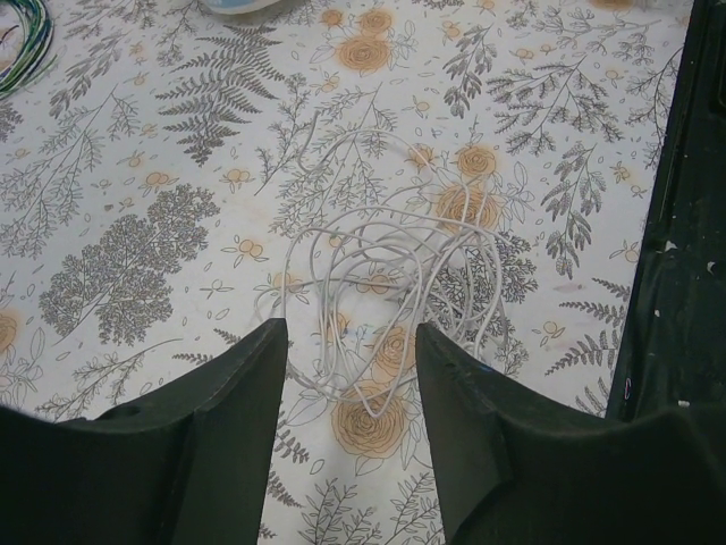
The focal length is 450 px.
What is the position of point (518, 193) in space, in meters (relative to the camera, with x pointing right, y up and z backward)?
(0.110, 0.055, -0.297)

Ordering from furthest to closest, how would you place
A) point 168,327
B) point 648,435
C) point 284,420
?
point 168,327 > point 284,420 > point 648,435

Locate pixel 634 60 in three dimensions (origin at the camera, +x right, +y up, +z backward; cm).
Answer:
(22.0, 16.9, -34.4)

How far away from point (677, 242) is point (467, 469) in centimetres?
27.4

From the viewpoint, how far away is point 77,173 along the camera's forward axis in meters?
0.329

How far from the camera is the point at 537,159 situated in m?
0.308

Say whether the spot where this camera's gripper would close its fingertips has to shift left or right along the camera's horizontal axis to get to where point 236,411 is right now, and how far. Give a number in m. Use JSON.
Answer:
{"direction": "left", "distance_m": 0.022}

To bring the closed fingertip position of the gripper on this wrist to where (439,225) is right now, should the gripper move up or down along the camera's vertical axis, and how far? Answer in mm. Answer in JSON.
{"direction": "up", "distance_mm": 51}

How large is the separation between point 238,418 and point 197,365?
0.605 feet

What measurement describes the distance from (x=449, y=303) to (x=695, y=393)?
0.139 metres

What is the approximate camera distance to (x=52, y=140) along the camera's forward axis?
0.346 meters

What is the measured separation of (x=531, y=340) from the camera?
0.253 metres

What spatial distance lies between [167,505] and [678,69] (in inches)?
17.07

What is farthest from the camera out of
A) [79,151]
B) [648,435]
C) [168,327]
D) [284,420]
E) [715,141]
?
[79,151]

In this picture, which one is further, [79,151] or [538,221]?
[79,151]

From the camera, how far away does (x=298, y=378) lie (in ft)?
0.803

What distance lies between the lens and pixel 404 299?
269mm

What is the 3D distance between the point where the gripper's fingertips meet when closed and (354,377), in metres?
0.108

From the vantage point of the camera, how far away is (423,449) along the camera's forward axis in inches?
9.12

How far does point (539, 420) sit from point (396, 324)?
19.4cm

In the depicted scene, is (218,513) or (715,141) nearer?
(218,513)

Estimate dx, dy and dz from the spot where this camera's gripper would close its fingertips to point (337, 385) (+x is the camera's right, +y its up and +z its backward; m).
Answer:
(-0.008, -0.043, -0.100)

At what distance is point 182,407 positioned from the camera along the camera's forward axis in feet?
0.251

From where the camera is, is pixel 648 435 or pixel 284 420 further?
pixel 284 420

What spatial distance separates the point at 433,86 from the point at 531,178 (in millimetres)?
109

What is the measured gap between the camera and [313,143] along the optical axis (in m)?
0.327

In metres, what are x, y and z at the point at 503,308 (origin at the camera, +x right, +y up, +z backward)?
(0.088, -0.019, -0.263)
